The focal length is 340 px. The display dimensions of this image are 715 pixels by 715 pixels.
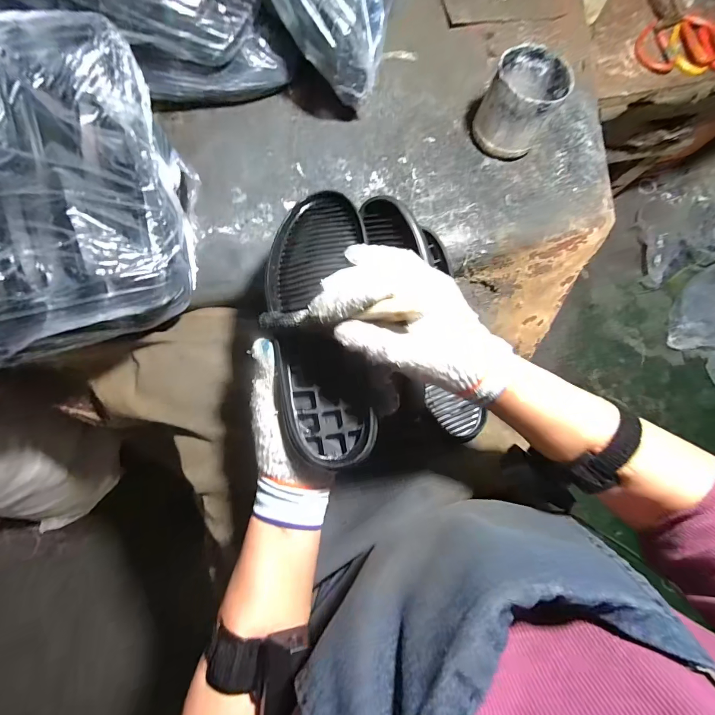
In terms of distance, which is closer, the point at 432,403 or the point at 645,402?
the point at 432,403

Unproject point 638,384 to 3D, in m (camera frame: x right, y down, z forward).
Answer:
(0.842, 0.081, 1.026)

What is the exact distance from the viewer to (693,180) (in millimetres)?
1061

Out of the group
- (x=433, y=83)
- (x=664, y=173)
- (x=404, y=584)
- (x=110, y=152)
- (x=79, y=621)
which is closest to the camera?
(x=404, y=584)

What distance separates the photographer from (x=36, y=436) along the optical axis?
63.8 cm

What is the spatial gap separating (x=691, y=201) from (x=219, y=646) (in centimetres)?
155.8

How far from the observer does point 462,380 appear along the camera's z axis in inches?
10.55

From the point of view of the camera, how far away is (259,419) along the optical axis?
30.5cm

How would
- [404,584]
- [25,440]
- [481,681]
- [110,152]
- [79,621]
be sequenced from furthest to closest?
1. [79,621]
2. [25,440]
3. [110,152]
4. [404,584]
5. [481,681]

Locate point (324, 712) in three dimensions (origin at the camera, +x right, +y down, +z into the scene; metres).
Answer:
(-0.017, 0.190, 0.184)

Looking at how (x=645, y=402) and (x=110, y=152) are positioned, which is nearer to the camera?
(x=110, y=152)

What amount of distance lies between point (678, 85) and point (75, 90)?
88.1 centimetres

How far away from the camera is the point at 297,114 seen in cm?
49.1

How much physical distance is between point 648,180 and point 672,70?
76.2 cm

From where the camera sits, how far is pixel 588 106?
1.708 ft

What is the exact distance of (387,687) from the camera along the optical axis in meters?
0.185

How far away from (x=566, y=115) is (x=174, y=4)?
522 mm

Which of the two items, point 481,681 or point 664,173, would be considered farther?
point 664,173

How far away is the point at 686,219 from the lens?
1.065 metres

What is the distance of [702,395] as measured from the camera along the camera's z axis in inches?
40.00

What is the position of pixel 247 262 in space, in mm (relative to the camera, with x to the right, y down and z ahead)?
(-144, -124, 447)

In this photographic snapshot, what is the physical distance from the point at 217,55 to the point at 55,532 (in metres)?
1.132

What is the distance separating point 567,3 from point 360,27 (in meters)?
0.383
